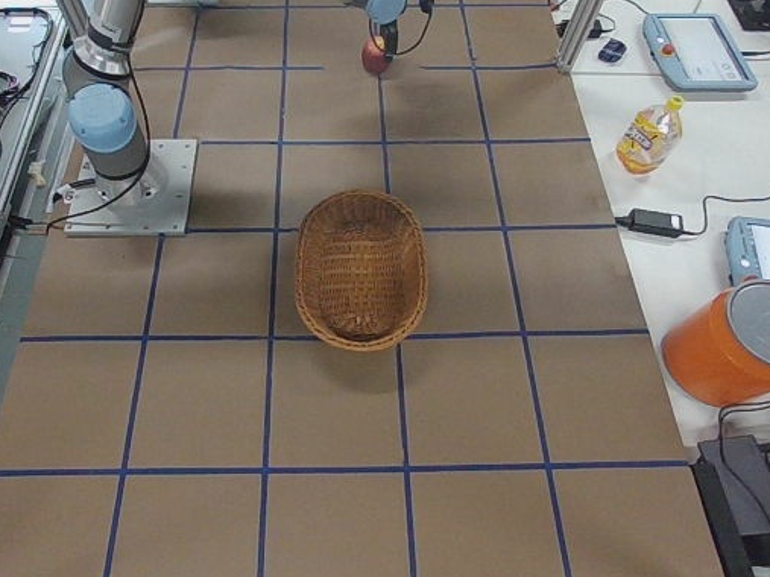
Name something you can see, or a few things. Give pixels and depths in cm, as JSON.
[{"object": "yellow juice bottle", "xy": [655, 131], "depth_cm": 124.8}, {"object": "orange bucket with grey lid", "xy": [740, 343], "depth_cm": 91.9}, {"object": "black power adapter", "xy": [662, 223], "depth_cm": 125.4}, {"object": "dark blue small pouch", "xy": [611, 53], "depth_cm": 151.9}]
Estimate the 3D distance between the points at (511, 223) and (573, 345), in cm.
28.1
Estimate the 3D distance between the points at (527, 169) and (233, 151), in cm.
66.7
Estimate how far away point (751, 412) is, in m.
1.056
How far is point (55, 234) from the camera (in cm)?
117.4
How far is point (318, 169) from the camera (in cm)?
126.0
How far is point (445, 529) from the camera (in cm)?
89.6
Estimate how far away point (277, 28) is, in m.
1.497
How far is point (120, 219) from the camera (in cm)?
118.2
